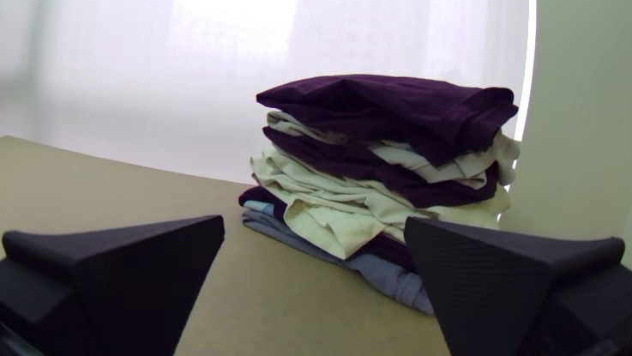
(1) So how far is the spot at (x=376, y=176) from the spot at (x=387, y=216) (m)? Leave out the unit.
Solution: 0.047
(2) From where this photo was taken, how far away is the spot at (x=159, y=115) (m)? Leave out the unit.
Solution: 0.577
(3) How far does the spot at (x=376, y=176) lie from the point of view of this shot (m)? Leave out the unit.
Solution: 0.313
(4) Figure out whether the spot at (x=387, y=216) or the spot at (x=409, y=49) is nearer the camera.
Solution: spot at (x=387, y=216)
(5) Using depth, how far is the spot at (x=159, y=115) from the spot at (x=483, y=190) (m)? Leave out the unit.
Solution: 0.621
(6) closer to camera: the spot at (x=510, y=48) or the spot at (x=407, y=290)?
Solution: spot at (x=407, y=290)
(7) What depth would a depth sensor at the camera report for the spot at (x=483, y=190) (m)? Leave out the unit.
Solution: 0.254
